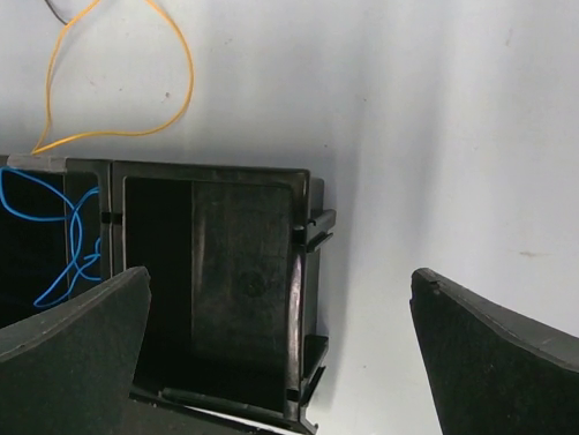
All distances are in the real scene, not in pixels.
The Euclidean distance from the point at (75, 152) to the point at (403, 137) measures 26.0 cm.
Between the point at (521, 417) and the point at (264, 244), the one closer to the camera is the point at (521, 417).
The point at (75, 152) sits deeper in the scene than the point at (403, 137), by 7.8 cm.
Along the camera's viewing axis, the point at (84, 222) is 35.0 cm out.
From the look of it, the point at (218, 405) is 30.6 cm from the camera.
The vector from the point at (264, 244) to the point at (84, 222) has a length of 14.6 cm.
